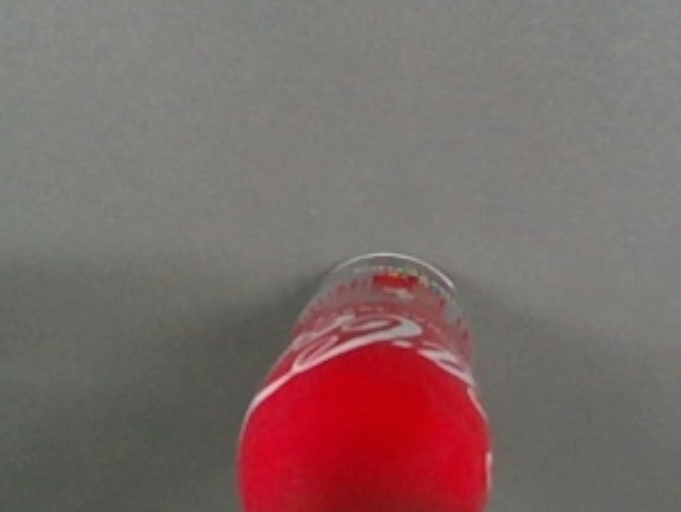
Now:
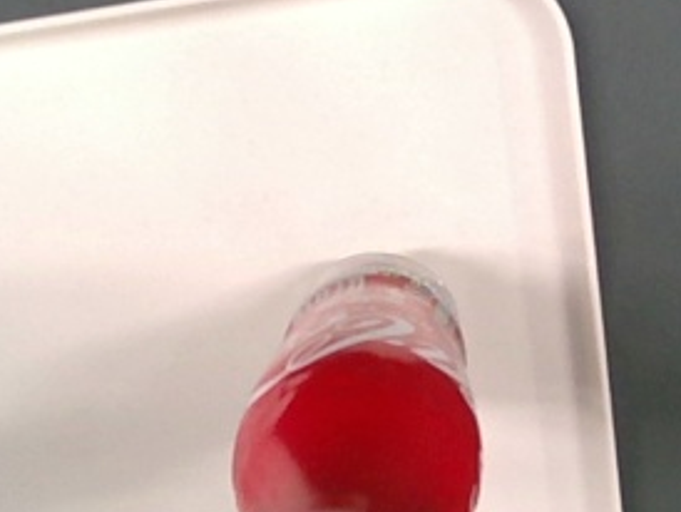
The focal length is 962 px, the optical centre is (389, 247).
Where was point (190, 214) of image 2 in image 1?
out of view
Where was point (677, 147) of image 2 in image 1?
out of view
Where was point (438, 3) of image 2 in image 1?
out of view
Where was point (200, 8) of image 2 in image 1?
out of view
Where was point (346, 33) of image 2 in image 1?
out of view
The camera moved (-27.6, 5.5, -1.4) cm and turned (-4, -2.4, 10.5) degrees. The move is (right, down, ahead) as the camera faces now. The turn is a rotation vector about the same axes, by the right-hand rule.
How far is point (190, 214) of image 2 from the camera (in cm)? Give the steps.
In image 1: out of view, so can't triangulate
Depth by eye ≈ 32.5 cm
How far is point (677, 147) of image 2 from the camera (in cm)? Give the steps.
In image 1: out of view, so can't triangulate
Depth by eye ≈ 32.1 cm
